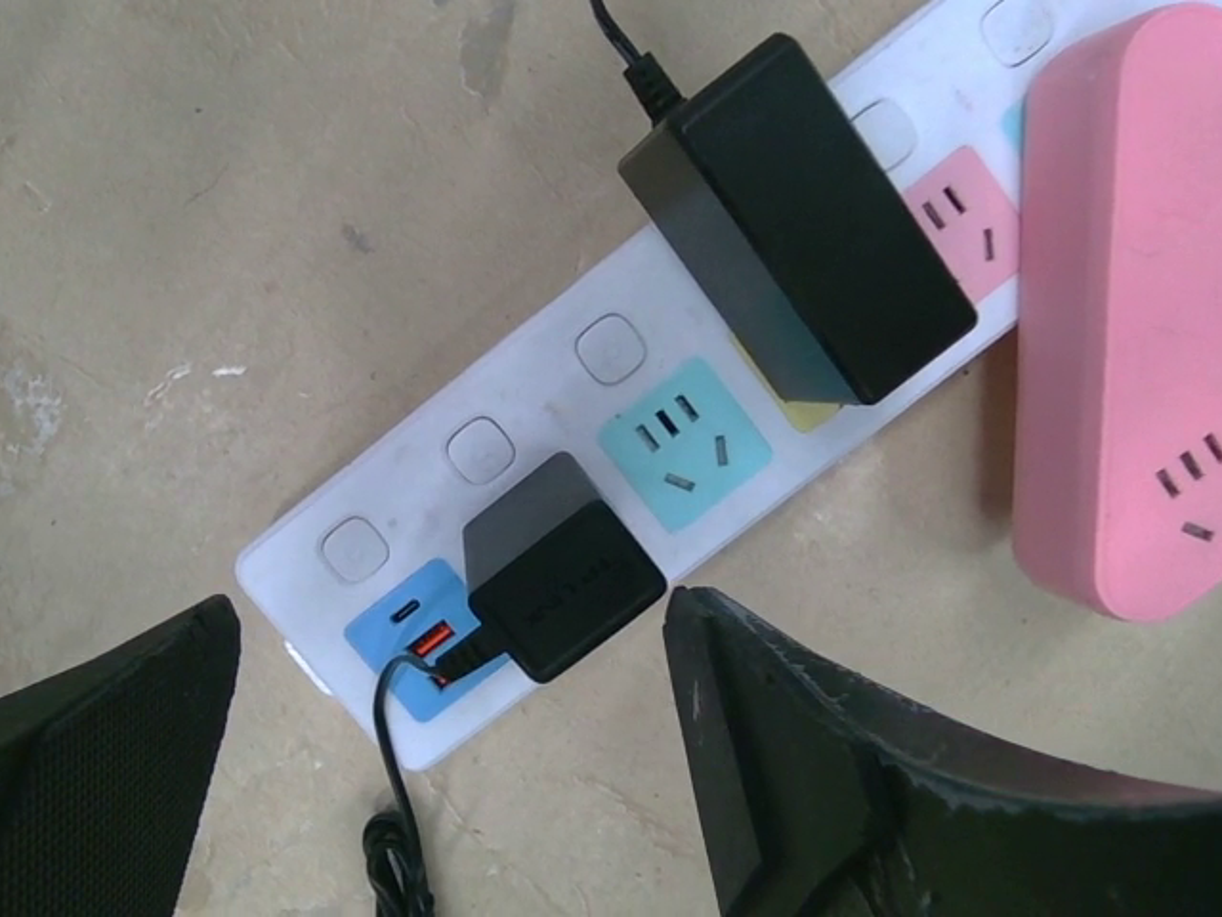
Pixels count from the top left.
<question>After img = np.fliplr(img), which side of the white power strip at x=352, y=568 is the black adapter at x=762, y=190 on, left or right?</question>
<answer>Left</answer>
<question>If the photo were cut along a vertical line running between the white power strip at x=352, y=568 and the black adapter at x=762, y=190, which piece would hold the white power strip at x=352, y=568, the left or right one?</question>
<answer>Left</answer>
